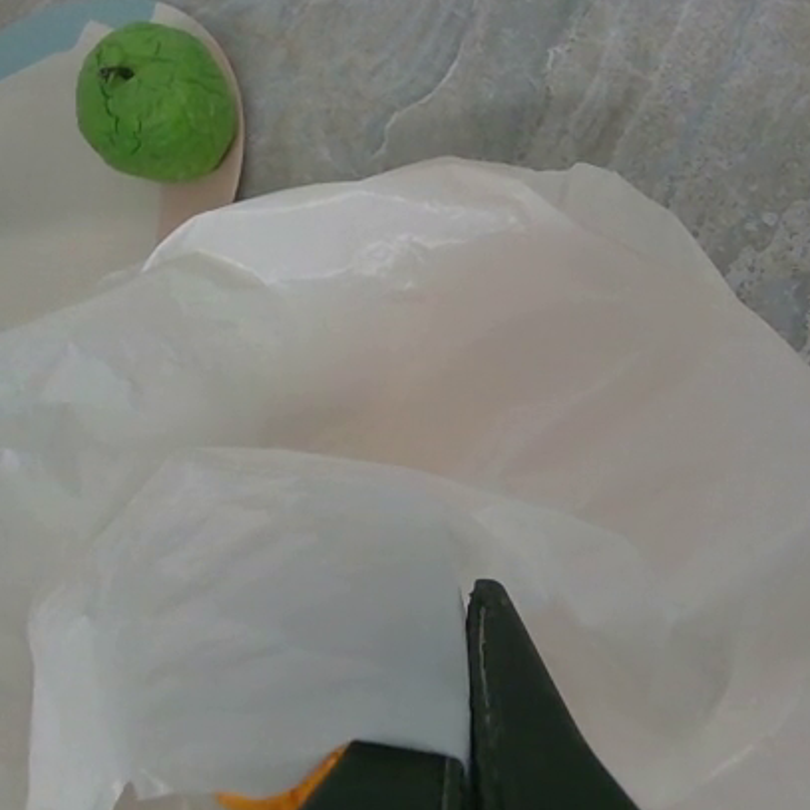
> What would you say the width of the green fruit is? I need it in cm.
7.0
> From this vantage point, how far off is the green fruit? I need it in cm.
33.9
